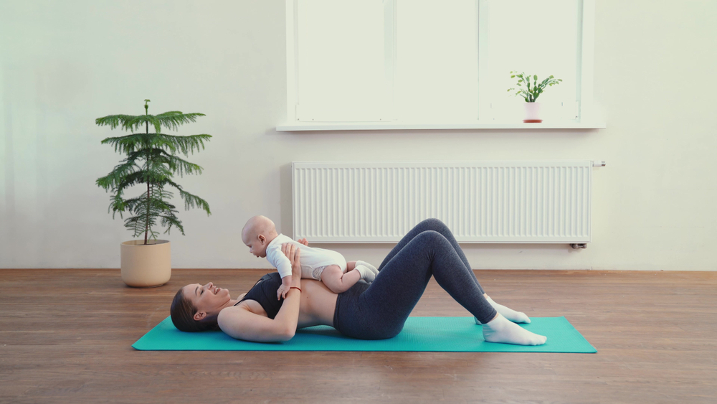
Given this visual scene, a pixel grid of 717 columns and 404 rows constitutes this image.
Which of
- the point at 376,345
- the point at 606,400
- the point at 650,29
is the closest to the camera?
the point at 606,400

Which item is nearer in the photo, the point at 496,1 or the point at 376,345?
the point at 376,345

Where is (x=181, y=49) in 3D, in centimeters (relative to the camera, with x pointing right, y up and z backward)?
(-119, 102, -348)

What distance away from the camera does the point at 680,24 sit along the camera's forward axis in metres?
3.33

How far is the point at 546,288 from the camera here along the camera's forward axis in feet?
9.52

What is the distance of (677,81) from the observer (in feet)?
11.0

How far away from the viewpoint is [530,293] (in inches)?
110

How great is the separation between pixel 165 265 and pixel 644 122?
10.3 ft

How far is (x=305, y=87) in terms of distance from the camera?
3.65 meters

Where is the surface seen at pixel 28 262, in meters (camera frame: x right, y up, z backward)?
(-2.28, -0.42, -3.61)

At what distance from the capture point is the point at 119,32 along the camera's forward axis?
11.4ft

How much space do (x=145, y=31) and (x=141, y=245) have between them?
1.45m

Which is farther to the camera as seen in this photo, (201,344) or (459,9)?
(459,9)

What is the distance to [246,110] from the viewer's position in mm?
3506

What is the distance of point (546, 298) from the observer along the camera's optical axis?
2.66m

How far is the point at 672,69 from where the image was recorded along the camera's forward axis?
3354 millimetres

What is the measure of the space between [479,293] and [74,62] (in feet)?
10.4

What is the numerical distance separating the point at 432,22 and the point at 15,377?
3.09 meters

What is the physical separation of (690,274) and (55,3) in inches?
177

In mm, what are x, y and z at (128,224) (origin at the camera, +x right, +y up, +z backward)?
(-1356, -131, -3076)

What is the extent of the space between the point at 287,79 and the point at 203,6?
73cm

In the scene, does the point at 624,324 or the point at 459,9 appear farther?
the point at 459,9

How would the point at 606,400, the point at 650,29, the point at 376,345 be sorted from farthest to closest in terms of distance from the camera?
the point at 650,29 → the point at 376,345 → the point at 606,400
